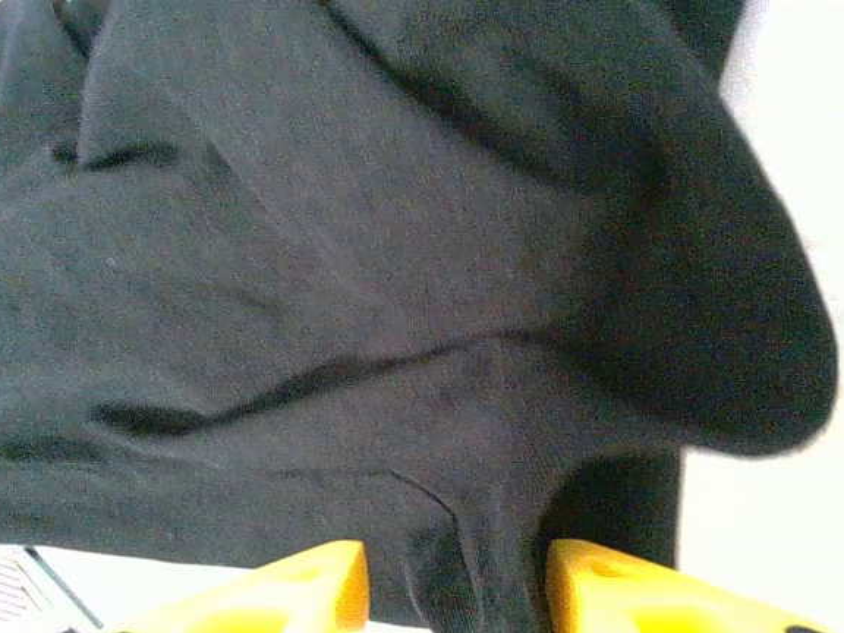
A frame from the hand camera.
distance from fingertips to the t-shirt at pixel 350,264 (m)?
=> 0.060
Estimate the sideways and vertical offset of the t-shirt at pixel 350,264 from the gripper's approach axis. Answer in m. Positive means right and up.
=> [-0.020, 0.038]
